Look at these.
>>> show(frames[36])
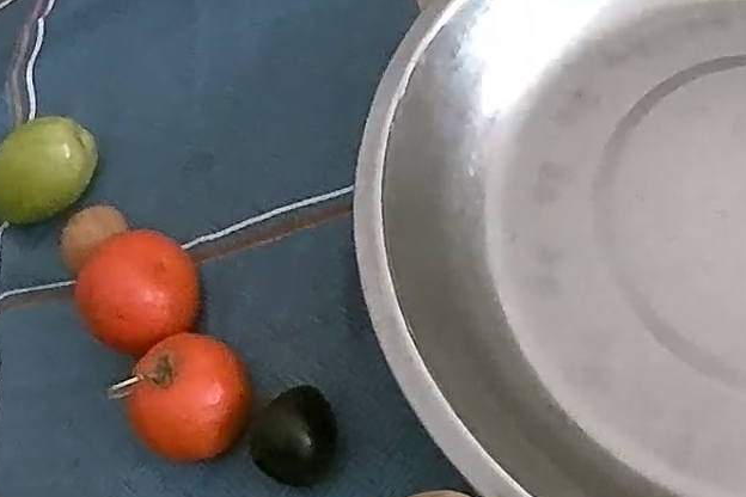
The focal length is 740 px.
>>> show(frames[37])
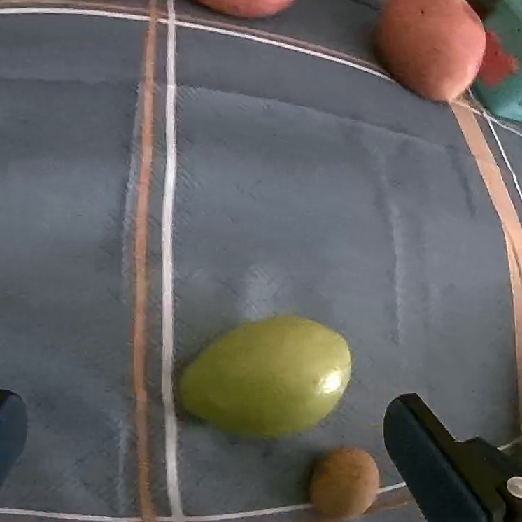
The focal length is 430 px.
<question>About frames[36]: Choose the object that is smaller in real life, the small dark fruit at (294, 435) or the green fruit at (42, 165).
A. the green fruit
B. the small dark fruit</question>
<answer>B.</answer>
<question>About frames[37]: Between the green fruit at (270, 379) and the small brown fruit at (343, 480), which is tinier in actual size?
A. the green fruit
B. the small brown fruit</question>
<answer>B.</answer>
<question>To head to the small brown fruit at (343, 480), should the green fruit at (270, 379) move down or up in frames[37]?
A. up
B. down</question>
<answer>B.</answer>
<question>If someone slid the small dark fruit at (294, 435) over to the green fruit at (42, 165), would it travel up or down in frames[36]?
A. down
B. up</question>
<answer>B.</answer>
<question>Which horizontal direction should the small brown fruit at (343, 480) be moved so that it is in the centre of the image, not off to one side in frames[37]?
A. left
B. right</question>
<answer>A.</answer>
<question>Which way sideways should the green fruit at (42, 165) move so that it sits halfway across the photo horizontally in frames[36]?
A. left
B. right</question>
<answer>B.</answer>
